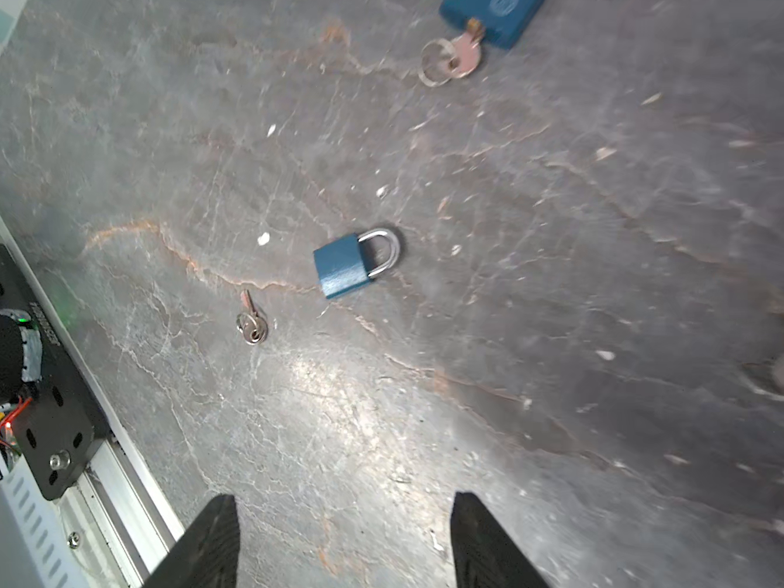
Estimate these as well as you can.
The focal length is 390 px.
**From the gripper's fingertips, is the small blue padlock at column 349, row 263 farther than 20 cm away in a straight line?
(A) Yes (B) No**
(B) No

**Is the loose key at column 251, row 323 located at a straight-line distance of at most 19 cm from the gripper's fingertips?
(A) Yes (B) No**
(A) Yes

